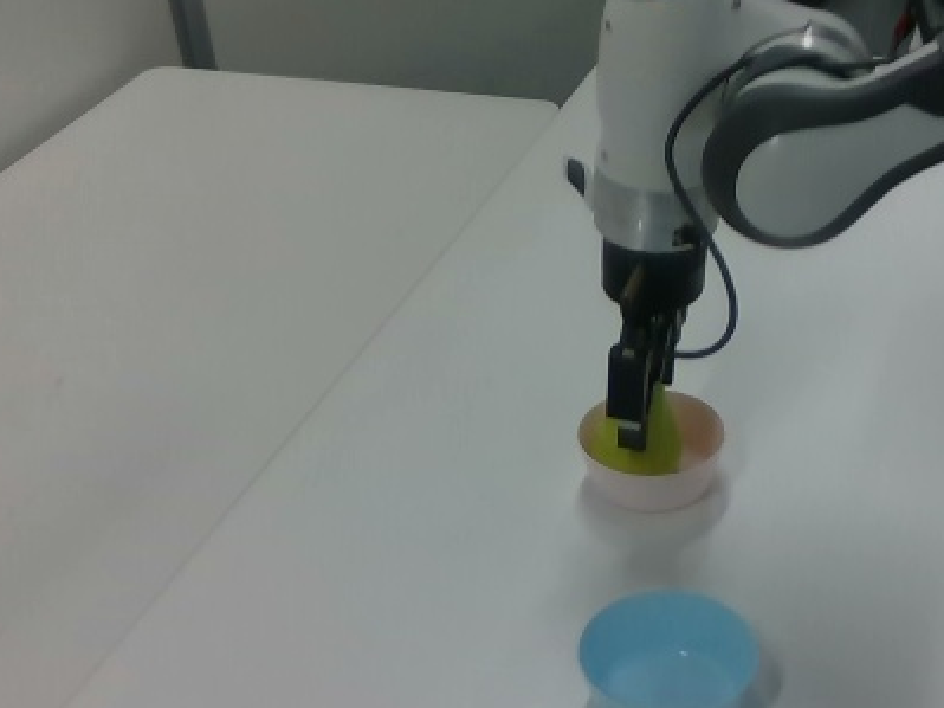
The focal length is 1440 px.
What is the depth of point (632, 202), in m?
0.951
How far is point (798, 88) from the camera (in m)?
0.832
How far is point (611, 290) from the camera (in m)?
1.016
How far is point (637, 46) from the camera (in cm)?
88.6
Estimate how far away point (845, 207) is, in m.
0.837
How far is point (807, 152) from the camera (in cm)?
81.7
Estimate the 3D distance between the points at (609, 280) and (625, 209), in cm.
7.1
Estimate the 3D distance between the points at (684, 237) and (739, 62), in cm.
12.2
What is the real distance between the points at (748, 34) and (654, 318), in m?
0.211
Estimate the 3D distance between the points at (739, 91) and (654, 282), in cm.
16.8
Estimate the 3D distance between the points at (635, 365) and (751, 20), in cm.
24.5
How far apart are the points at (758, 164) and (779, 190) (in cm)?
1.9
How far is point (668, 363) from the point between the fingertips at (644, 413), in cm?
4.6
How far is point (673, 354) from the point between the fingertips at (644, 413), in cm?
5.2
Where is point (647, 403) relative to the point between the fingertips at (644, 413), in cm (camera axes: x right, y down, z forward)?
-0.4, -0.6, -7.0
